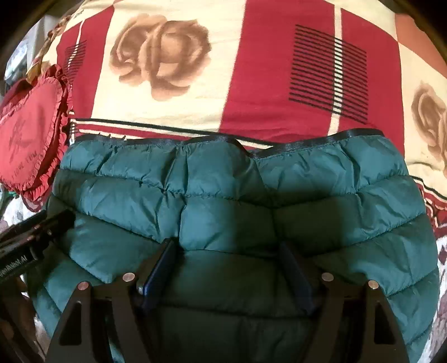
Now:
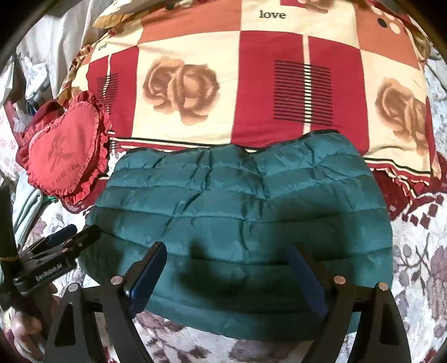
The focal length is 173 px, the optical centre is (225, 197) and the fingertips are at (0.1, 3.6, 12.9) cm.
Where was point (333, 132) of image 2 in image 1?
[380, 135]
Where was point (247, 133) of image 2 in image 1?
[246, 117]
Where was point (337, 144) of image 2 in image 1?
[388, 156]
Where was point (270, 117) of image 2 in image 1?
[283, 97]
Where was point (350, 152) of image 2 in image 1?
[403, 171]
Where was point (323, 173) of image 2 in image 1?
[374, 211]
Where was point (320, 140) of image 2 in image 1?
[365, 145]
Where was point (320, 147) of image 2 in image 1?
[366, 158]
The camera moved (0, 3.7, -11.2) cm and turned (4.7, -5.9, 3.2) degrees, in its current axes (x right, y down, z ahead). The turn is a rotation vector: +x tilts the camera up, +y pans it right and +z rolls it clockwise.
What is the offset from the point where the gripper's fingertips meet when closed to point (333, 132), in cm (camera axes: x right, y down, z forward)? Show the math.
Match in image 1: (380, 135)
Lens distortion: too large to triangulate
Depth by eye ≈ 21.3 cm
Right of the camera ≈ 16.6 cm
Down from the camera ≈ -10.0 cm
Offset = (right, down, depth) - fingertips = (16.6, -10.0, 21.3) - (0.1, 3.6, 12.9) = (16.5, -13.6, 8.4) cm
Is that point where the fingertips would close? no
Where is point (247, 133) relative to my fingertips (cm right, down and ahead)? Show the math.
Match in image 1: (246, 117)
Lens distortion: small
Corrected for the turn = (246, 117) rotated by (-4.7, 5.9, -3.2) degrees = (259, 131)
Disparity in x = 259 - 247 = 12 px
Pixels from centre = 259 - 225 = 34 px
Depth = (focal length · move right - pixels from centre · move ahead) / disparity = (173 · 0 - 34 · (-11.2)) / 12 = (0 - (-380.8)) / 12 = 380.8 / 12 = 31.7 cm
Right of the camera ≈ 4.3 cm
Down from the camera ≈ -12.5 cm
Offset = (right, down, depth) - fingertips = (4.3, -12.5, 31.7) - (0.1, 3.6, 12.9) = (4.2, -16.1, 18.8) cm
Is that point where the fingertips would close? no
